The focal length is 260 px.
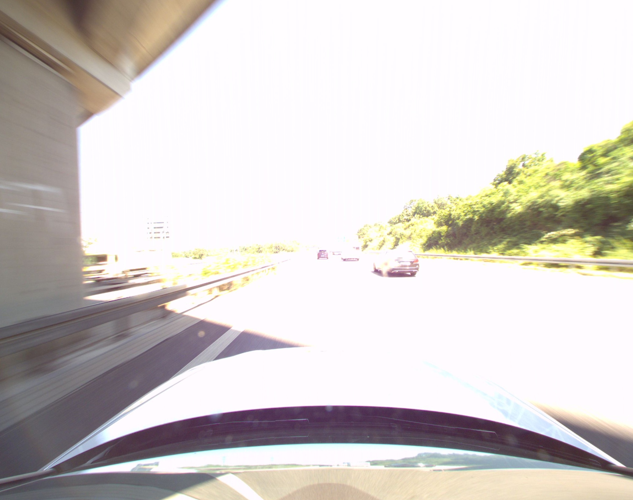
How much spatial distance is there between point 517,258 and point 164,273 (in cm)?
2064

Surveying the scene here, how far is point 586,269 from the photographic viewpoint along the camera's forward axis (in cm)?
1393

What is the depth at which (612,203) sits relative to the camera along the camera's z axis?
1577 cm

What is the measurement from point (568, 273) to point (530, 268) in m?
2.99

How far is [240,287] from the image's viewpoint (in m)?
10.8

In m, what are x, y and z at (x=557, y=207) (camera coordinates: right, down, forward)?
(19.15, -3.31, 20.22)

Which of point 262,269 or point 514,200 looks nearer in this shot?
point 262,269

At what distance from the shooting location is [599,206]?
55.4 ft

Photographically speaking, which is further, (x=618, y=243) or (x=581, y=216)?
(x=581, y=216)

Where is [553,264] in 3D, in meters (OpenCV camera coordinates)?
(15.42, 0.91, 16.58)

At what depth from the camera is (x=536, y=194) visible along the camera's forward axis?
2145 cm

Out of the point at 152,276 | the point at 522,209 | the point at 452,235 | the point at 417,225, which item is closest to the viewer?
the point at 152,276

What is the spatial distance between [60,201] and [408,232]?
61.2 meters

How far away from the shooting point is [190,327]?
5380 mm

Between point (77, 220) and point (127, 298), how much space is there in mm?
1586

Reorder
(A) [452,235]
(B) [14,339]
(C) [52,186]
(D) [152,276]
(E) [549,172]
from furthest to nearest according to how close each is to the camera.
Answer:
(A) [452,235], (E) [549,172], (D) [152,276], (C) [52,186], (B) [14,339]

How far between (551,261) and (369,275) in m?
10.5

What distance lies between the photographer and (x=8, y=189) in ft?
12.0

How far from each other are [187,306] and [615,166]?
26.3 meters

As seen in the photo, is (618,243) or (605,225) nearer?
(618,243)

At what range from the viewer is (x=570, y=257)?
1506 centimetres

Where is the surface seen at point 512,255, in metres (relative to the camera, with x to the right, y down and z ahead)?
(16.55, 0.48, 21.62)

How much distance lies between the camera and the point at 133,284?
798cm
